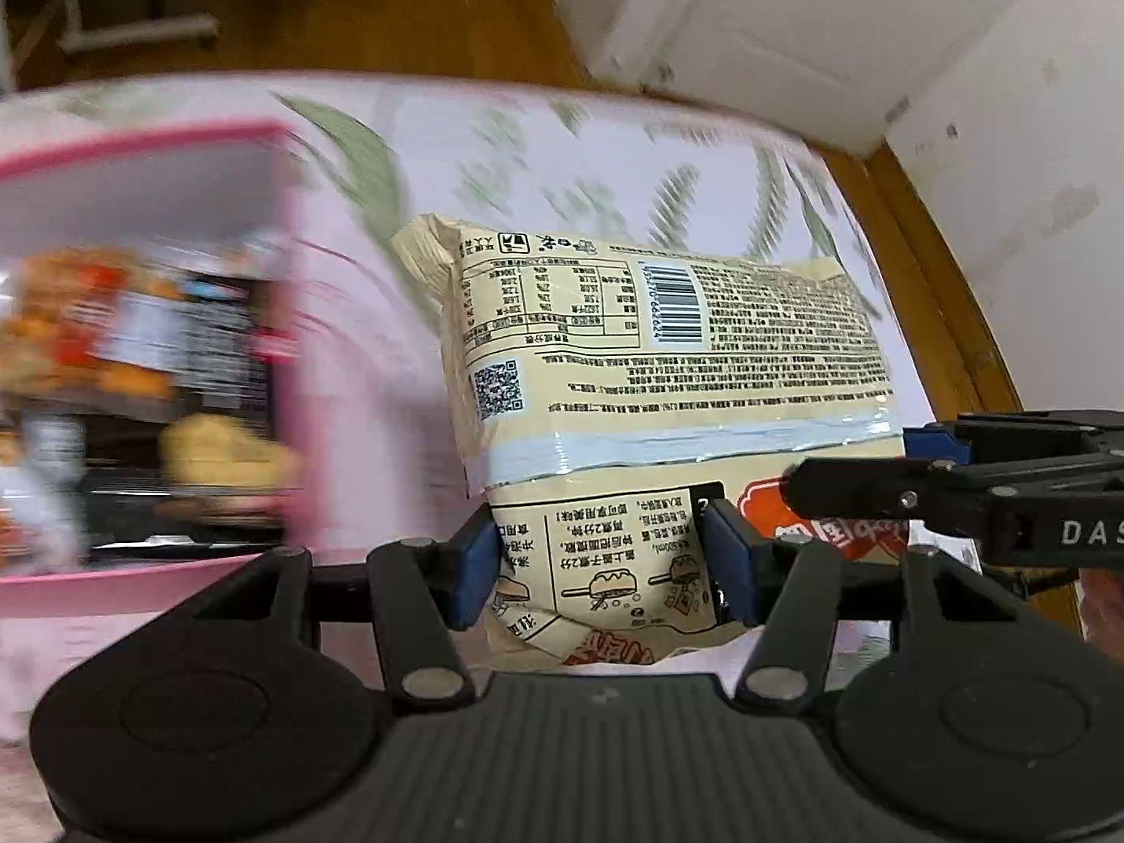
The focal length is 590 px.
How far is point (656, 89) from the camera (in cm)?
137.1
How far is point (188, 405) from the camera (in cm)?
20.7
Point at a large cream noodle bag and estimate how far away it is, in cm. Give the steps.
Position in the image: (625, 386)
Endpoints: (625, 245), (720, 642)
Span in pixels = sqrt((720 - 625)^2 + (642 - 245)^2) = 408 px
Actual span: about 12.0 cm
Distance from the camera = focal length * actual span / span in pixels = 590 * 12.0 / 408 = 17.4 cm
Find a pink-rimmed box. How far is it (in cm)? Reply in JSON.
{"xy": [215, 184], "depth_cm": 25.4}
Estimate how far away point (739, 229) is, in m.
0.50
